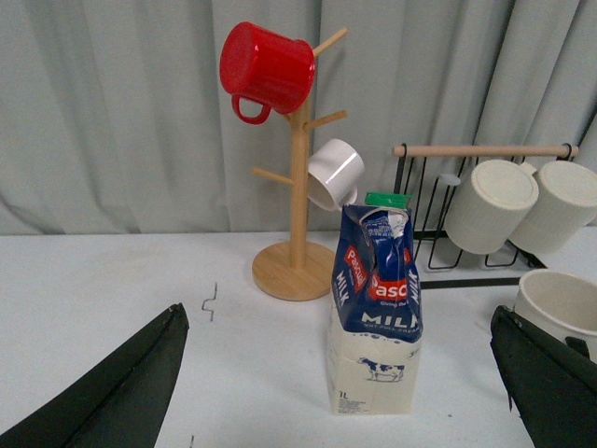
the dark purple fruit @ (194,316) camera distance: no dark purple fruit visible
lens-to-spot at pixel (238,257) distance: 56 cm
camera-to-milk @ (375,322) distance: 27 cm
